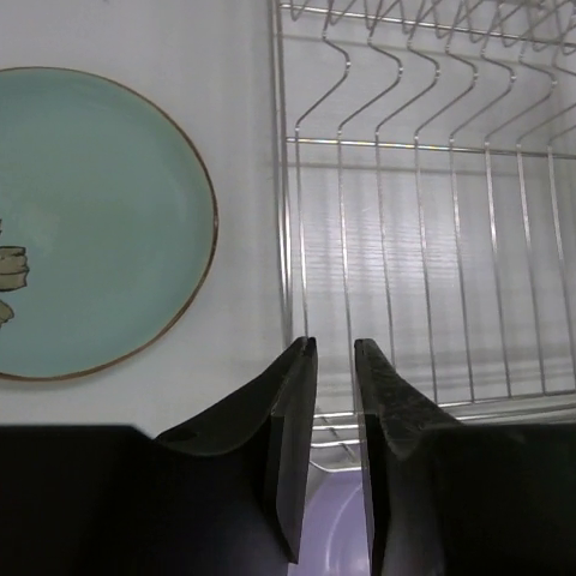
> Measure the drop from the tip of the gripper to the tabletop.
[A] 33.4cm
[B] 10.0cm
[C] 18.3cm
[C]
